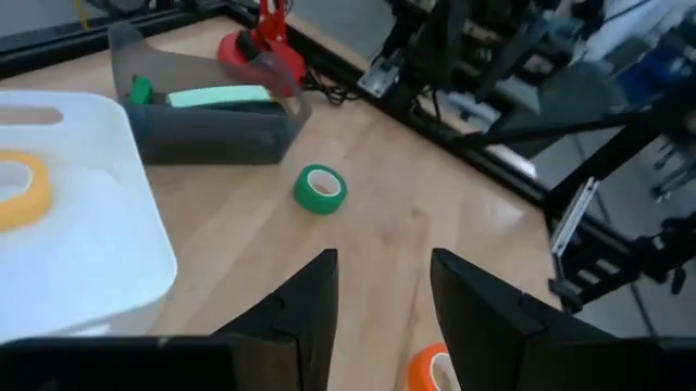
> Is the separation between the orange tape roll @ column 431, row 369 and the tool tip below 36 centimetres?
Yep
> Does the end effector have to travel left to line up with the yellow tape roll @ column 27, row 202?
Yep
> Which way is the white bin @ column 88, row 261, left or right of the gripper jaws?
Left
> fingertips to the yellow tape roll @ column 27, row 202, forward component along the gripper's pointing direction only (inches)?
5.9 inches
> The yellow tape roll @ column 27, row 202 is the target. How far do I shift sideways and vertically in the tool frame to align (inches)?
10.1 inches to the left, 1.5 inches down
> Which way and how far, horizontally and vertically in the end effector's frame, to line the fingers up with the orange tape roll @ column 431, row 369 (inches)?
2.5 inches to the right, 8.0 inches down
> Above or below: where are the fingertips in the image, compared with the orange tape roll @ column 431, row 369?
Above
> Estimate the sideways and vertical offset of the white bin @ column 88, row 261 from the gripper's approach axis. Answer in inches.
8.7 inches to the left, 3.4 inches down
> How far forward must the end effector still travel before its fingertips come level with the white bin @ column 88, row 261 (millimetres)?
147 millimetres
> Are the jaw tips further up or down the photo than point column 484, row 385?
Up
